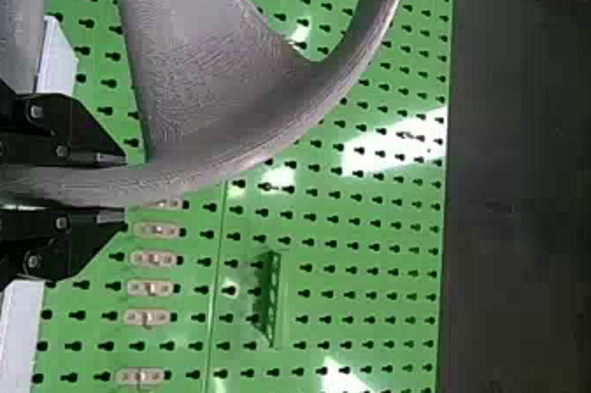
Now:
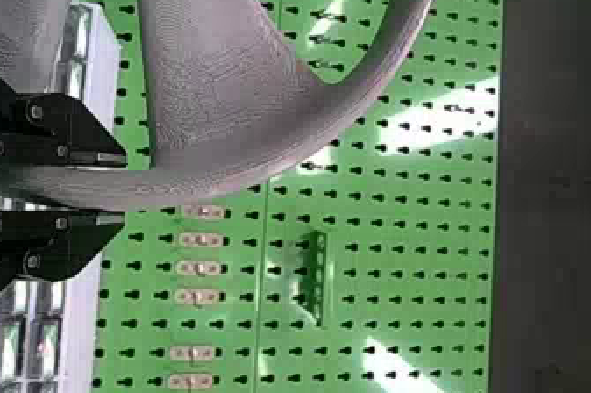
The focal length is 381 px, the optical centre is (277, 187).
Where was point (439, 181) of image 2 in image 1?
[391, 204]
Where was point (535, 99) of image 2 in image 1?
[480, 129]
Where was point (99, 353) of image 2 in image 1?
[37, 379]
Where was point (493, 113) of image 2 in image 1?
[442, 141]
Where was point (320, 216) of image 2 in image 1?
[275, 237]
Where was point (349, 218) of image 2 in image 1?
[304, 239]
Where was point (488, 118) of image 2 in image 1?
[437, 146]
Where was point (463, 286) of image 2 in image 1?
[413, 307]
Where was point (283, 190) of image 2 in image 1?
[239, 210]
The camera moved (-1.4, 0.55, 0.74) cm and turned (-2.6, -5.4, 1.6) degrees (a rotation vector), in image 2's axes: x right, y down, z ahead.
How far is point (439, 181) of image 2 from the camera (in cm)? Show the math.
In image 1: (391, 204)
Lens distortion: small
With the camera's turn undone = (391, 204) rotated by (2.6, 5.4, -1.6) degrees = (431, 183)
Parallax in x = 431 - 439 = -8 px, too small to triangulate
Estimated depth ~ 77.8 cm
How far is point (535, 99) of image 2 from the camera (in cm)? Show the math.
In image 1: (480, 129)
Lens distortion: small
With the camera's turn undone = (480, 129) rotated by (2.6, 5.4, -1.6) degrees = (529, 101)
Parallax in x = 529 - 535 = -6 px, too small to triangulate
Estimated depth ~ 91.2 cm
